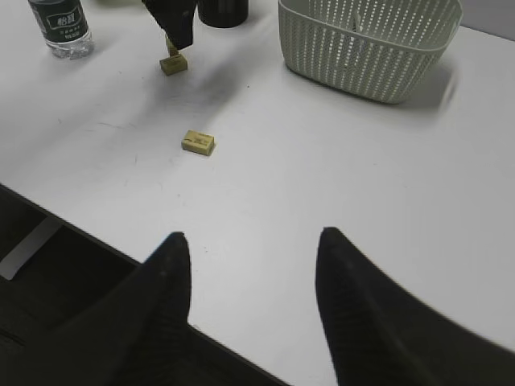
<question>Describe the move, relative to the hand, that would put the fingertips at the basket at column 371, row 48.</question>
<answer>right by 135 mm, up by 22 mm, forward by 356 mm</answer>
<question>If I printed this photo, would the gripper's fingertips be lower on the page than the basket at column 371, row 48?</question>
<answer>yes</answer>
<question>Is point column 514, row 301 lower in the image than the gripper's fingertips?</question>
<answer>yes</answer>
